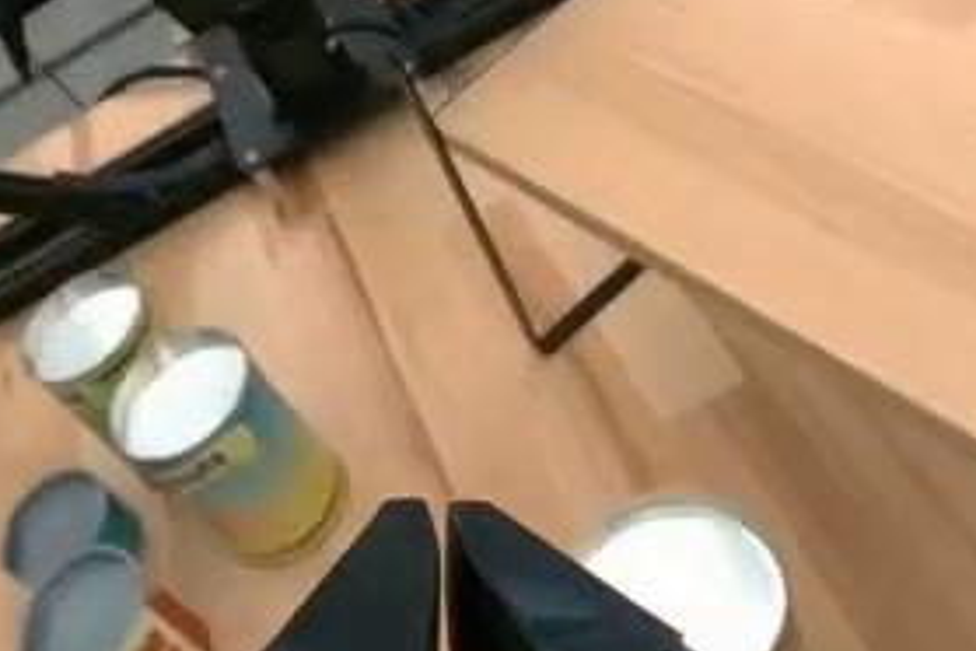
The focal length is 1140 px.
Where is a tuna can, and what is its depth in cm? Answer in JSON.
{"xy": [680, 554], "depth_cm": 34.2}
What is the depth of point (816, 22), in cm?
37.8
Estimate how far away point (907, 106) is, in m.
0.340
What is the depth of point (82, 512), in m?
0.567
